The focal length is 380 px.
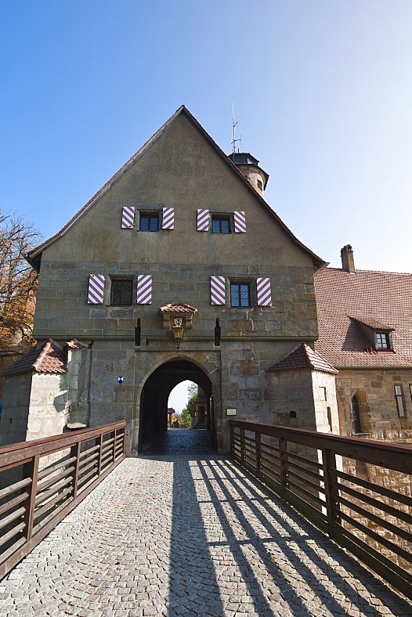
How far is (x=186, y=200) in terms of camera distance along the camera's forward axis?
12.2 metres

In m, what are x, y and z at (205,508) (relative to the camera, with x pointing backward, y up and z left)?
(-5.40, -2.83, 0.01)

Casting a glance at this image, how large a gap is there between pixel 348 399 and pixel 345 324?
3.47 meters

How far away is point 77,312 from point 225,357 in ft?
14.9

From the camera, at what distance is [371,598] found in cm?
289

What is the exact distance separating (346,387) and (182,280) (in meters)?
7.30

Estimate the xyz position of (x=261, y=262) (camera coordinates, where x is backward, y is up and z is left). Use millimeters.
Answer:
(-12153, 1491, -1774)

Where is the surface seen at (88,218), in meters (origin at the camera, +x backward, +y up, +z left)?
(-11.76, 2.81, 3.65)

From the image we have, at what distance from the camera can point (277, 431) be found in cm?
619

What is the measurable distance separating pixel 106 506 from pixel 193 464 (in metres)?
3.85

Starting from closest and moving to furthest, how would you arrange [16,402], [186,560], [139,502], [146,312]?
[186,560] → [139,502] → [16,402] → [146,312]

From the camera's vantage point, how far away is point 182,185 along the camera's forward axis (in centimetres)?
1234

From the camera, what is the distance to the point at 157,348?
11172 millimetres

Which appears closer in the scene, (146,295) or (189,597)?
(189,597)

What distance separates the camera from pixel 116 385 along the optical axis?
35.5 feet

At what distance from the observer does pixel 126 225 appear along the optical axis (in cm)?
1177

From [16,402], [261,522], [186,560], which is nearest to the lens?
[186,560]

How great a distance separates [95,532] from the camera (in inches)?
177

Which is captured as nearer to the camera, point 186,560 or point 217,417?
point 186,560

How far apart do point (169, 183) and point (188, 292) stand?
3.71 meters

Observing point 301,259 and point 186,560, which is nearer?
point 186,560

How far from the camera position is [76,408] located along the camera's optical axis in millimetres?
10506

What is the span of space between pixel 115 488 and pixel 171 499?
126cm
